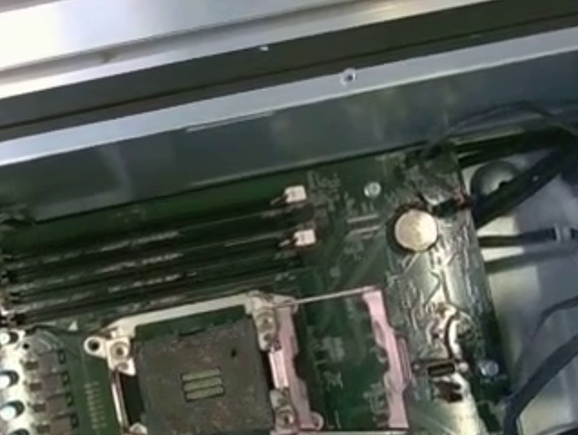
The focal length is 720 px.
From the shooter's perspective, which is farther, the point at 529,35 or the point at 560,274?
the point at 560,274

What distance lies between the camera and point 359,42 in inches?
8.23

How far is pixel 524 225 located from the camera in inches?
15.10

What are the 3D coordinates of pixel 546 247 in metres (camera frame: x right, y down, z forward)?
(0.126, 0.016, 0.381)

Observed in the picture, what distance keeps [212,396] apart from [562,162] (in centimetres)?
20.5

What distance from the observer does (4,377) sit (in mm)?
316

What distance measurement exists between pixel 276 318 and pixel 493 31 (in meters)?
0.170

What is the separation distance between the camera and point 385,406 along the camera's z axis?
34.4 cm

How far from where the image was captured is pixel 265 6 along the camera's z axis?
383mm

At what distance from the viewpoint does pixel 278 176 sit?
0.350 m

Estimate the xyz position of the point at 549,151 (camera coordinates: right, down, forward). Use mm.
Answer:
(129, -32, 385)

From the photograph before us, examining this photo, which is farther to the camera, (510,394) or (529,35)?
(510,394)

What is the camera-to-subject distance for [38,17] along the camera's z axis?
368 millimetres

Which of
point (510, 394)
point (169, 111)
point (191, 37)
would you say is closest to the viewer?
point (169, 111)

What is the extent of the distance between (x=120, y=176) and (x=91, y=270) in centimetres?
6.4

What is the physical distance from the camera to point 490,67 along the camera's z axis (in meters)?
0.215

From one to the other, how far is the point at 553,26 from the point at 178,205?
0.184 m
